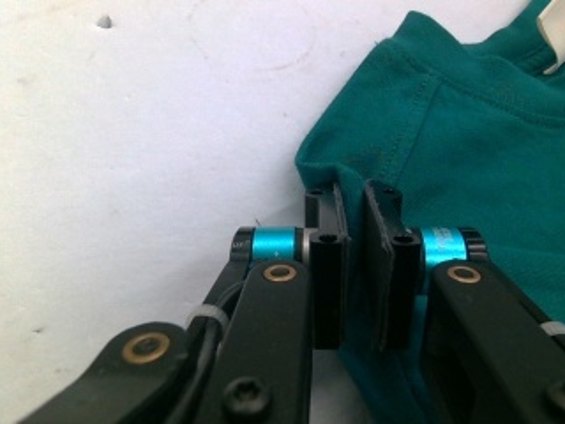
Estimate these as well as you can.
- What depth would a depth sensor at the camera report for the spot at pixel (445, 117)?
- 11.4cm
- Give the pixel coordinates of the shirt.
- (514, 177)
